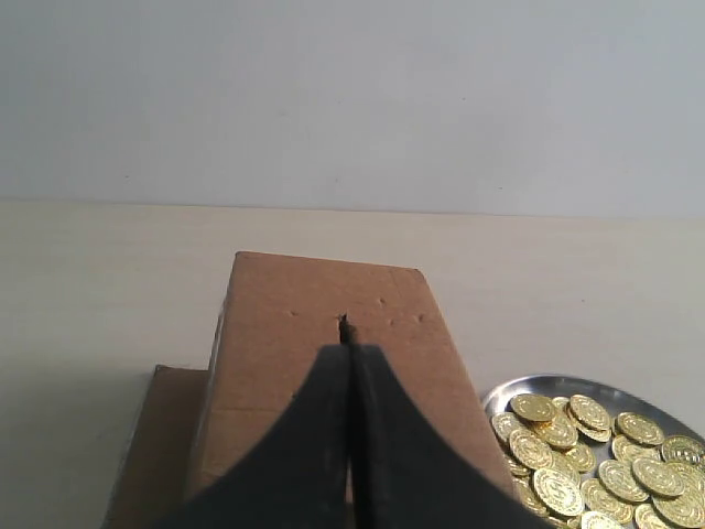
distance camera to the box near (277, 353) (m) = 0.282
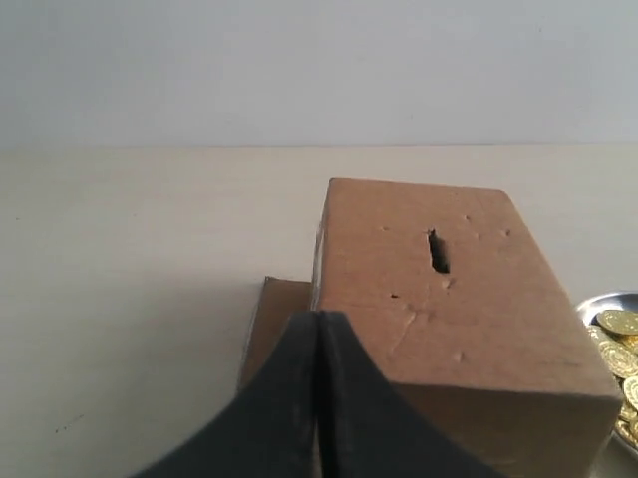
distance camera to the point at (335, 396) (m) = 0.079
